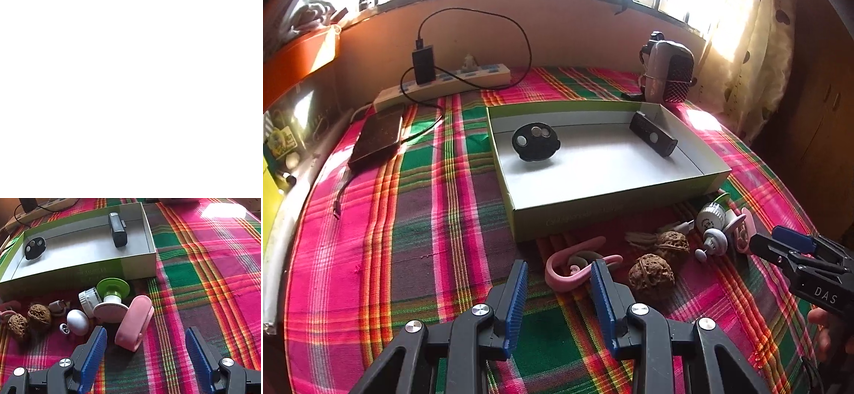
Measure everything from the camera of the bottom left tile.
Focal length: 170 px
### Grasp planning: width of the pink clip at (135, 324) in cm? Just the number.
2.1

### Give me a length estimate for the pink clip at (135, 324). (Unit: cm) Just the number.
4.8

